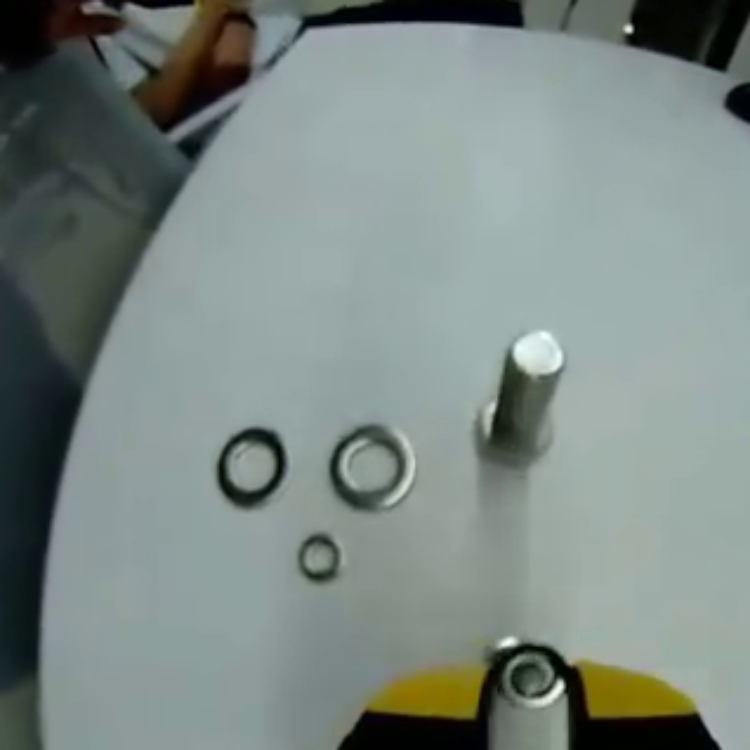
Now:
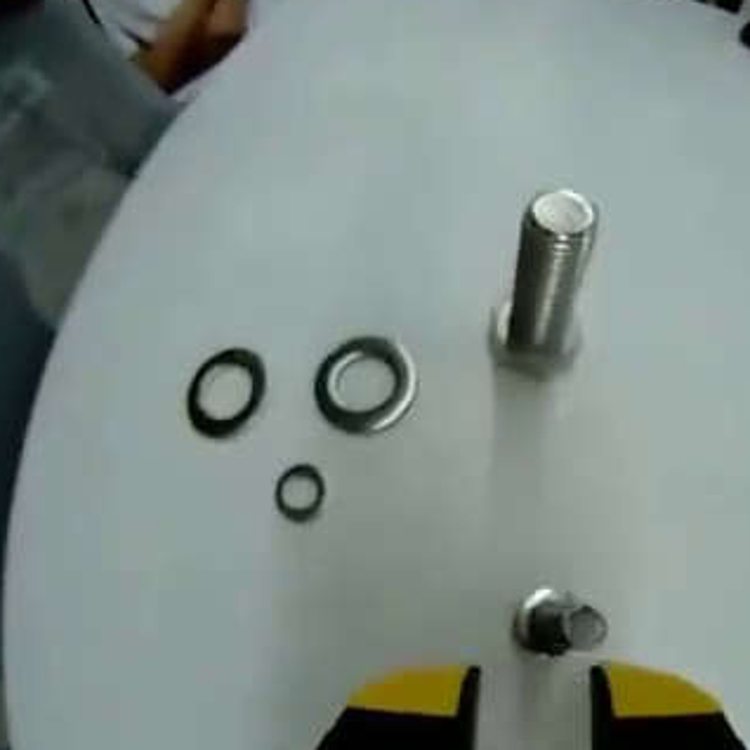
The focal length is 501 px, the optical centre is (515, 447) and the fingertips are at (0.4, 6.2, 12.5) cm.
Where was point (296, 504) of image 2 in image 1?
[315, 568]
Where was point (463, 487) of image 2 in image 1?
[456, 559]
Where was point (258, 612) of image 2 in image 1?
[283, 654]
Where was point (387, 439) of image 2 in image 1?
[393, 516]
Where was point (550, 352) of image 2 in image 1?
[527, 450]
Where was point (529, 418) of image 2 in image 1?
[511, 500]
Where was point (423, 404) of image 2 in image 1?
[421, 486]
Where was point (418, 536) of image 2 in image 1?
[418, 597]
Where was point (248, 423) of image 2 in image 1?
[273, 496]
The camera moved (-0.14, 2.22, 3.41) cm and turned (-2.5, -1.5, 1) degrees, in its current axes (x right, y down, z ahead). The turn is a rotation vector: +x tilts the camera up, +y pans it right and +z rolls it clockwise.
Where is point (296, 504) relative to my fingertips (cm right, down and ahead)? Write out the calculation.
Same point in image 1: (315, 568)
Lens distortion: too large to triangulate
Depth ≈ 15.1 cm
Right of the camera ≈ -7.1 cm
Down from the camera ≈ 1.8 cm
From the fingertips = (right, down, depth) − fingertips = (-7.1, 1.8, 15.1) − (0.4, 6.2, 12.5) = (-7.5, -4.4, 2.6) cm
Between the fingers? no
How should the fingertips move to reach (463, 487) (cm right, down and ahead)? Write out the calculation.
Same point in image 1: (456, 559)
Lens distortion: small
With the camera's turn undone = (456, 559) rotated by (2.5, 1.5, -1) degrees = (471, 537)
Parallax in y = 537 − 487 = 50 px
Pixels from centre = 537 − 447 = 90 px
Depth = (focal length × move down − pixels from centre × move ahead) ÷ parallax = (501 × 2.22 − 90 × 3.41) ÷ 50 = (1112.22 − 306.9) ÷ 50 = 805.32 ÷ 50 = 16.1 cm
Right of the camera = (x − centre x) × depth ÷ focal length = (463 − 515) × 16.1 ÷ 501 = -1.7 cm
Down from the camera = (y − centre y) × depth ÷ focal length = (487 − 447) × 16.1 ÷ 501 = 1.3 cm
From the fingertips = (right, down, depth) − fingertips = (-1.7, 1.3, 16.1) − (0.4, 6.2, 12.5) = (-2.1, -4.9, 3.6) cm
Between the fingers? no
